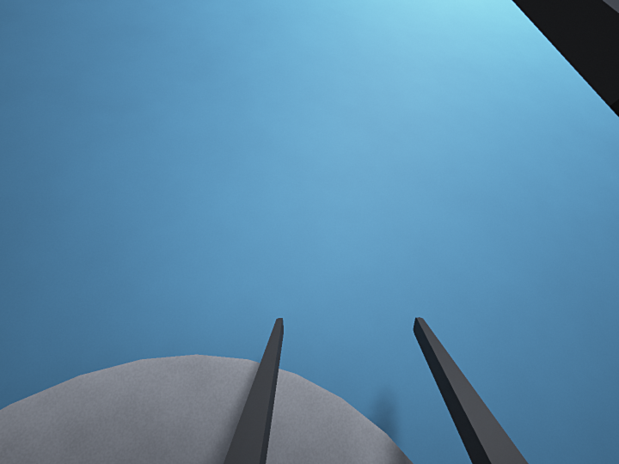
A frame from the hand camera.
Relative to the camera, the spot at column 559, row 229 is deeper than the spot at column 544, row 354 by 0.05 m.
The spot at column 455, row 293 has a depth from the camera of 0.15 m.
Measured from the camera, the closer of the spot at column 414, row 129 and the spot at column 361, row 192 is the spot at column 361, row 192.
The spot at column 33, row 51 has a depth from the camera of 0.20 m.
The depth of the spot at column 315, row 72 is 0.24 m.
